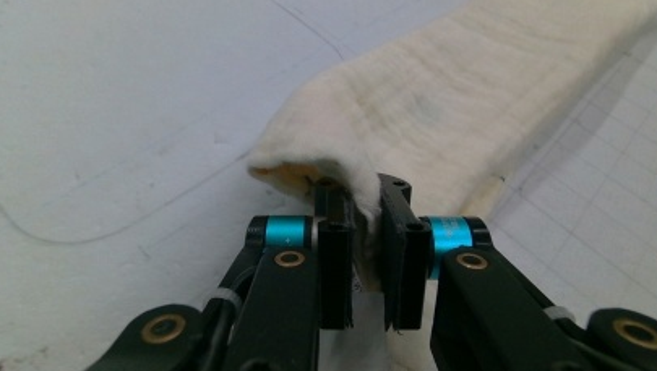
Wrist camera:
Q1. If I'm looking through this camera, how far away is the point at <442, 366>?
[A] 4.7 inches
[B] 7.6 inches
[C] 1.8 inches
[D] 2.9 inches
A1. D

Q2. From this vantage point, how far off is the point at <224, 318>?
[A] 0.7 inches
[B] 1.3 inches
[C] 2.4 inches
A2. C

Q3. Say which is more distant from the camera: the point at <200, 34> or the point at <156, 271>.
[A] the point at <200, 34>
[B] the point at <156, 271>
A3. A

